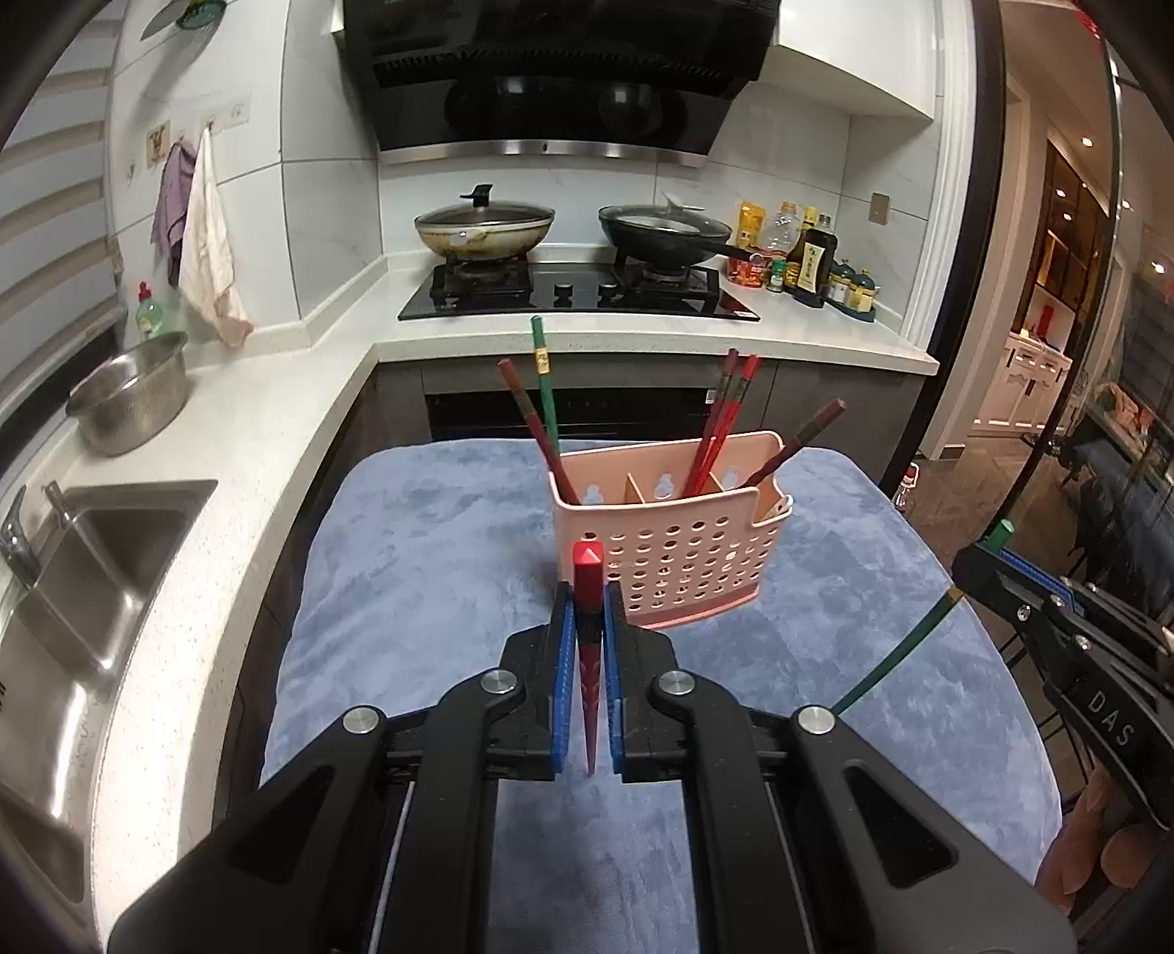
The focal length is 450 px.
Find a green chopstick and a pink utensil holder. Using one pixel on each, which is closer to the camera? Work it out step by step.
Green chopstick: at (536, 323), depth ≈ 28.7 cm
Pink utensil holder: at (687, 561), depth ≈ 32.6 cm
Comparison: 28.7 < 32.6
Closer: green chopstick
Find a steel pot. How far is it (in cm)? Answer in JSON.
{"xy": [486, 230], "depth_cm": 79.7}
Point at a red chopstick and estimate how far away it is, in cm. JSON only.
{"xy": [507, 369], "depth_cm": 27.3}
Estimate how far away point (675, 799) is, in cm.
25.1
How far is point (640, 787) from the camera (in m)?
0.259
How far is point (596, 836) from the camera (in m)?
0.229
